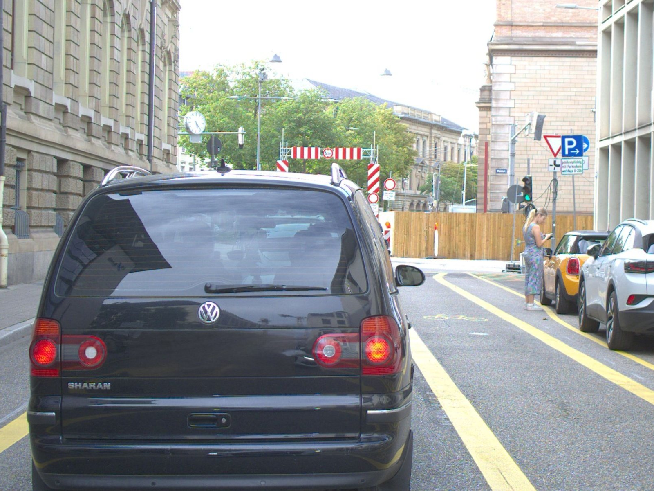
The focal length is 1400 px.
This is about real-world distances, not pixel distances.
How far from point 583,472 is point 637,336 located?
27.7 feet

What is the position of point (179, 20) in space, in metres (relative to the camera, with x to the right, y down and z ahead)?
(-5.24, -7.94, 49.74)

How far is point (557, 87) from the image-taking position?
64.0m

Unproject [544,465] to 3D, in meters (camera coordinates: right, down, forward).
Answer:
(1.38, 1.39, 8.90)

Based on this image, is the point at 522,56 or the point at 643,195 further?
the point at 522,56

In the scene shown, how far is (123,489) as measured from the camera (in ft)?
19.0

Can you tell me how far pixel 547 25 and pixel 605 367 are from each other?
50.9m

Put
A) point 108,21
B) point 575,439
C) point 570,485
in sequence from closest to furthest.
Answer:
point 570,485 → point 575,439 → point 108,21

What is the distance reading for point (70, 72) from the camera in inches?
1306

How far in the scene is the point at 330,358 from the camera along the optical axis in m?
5.91

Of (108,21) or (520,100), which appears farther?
(520,100)

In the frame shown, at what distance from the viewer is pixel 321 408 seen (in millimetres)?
5879

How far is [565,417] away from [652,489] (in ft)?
8.87

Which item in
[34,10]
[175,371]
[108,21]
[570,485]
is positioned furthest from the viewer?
[108,21]

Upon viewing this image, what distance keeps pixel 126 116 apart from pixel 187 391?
34.8 m

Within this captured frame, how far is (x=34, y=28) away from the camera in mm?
29061

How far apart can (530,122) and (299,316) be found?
59.4 m

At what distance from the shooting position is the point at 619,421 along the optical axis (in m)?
10.9

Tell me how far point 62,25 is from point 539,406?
21373 millimetres

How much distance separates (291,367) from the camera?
589 cm

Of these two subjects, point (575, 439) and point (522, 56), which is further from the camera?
point (522, 56)

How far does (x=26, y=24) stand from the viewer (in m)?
29.0

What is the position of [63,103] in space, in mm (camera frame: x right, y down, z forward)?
(-5833, -3117, 30978)
